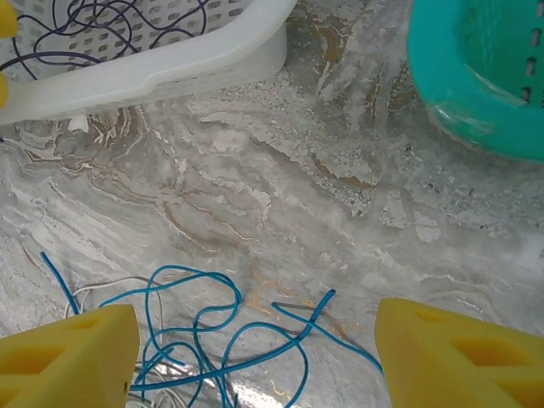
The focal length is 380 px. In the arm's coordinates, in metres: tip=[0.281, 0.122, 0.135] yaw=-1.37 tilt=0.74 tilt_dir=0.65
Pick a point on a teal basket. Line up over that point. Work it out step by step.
Teal basket: at (463, 62)
Spot straight below the gripper: (338, 285)
Gap right in the picture ≈ 0.055 m
Gap up in the picture ≈ 0.064 m
Picture right, in the arm's axes = (cos(yaw), sin(yaw)) = (cos(-1.37), sin(-1.37)) = (0.199, -0.980)
Picture up, in the arm's axes = (-sin(yaw), cos(yaw)) = (0.980, 0.199)
Move = gap right × picture right + gap up × picture up = 0.055 × (0.199, -0.980) + 0.064 × (0.980, 0.199) = (0.074, -0.041) m
Target = tip + move = (0.281, 0.122) + (0.074, -0.041) = (0.355, 0.081) m
Distance to move = √(0.074² + (-0.041)²) = 0.085 m
Already lined up (within 0.02 m)? 0.085 ≥ 0.02, so no
